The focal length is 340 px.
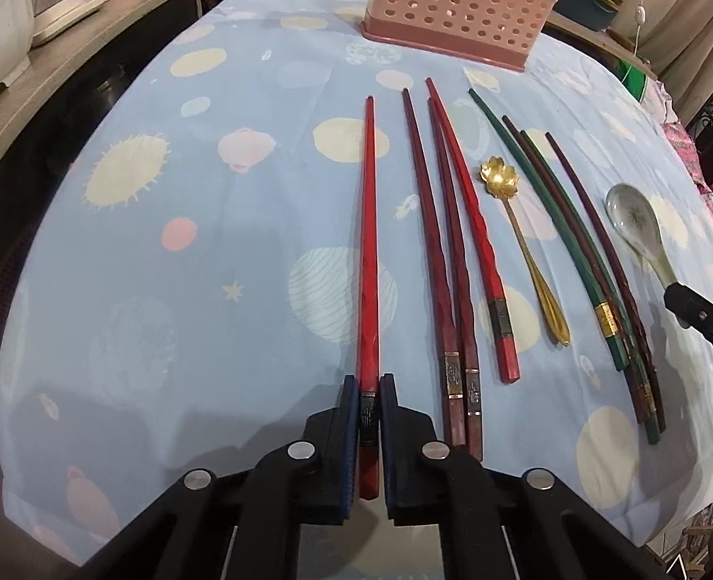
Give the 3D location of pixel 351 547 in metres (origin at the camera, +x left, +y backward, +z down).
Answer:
(0.003, -0.101, 0.097)

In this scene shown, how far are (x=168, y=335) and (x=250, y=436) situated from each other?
5.6 cm

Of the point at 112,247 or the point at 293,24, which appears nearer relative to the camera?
the point at 112,247

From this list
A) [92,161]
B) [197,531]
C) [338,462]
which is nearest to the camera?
[197,531]

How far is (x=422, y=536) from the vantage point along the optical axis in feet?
0.344

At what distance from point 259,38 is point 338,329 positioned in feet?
0.955

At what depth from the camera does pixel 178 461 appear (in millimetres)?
109

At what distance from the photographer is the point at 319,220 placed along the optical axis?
0.534 ft

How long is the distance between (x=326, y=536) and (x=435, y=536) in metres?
0.043

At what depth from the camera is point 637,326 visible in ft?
0.506

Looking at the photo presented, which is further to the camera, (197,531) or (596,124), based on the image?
(596,124)

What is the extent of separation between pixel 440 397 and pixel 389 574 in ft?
0.256

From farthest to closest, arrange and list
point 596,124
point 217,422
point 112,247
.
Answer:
point 596,124 > point 112,247 > point 217,422

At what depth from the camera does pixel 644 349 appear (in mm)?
148

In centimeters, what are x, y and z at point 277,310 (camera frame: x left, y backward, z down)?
(3.3, -14.1, 0.8)

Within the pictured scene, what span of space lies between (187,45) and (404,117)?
0.244 meters

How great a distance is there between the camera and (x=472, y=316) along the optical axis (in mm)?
147

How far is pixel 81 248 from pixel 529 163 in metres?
0.284

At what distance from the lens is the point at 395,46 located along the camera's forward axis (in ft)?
0.861

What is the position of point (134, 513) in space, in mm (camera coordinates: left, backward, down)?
(93, -95, 92)

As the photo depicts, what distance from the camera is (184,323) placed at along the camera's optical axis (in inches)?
5.26

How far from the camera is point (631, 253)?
0.184 m

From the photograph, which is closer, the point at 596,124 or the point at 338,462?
the point at 338,462
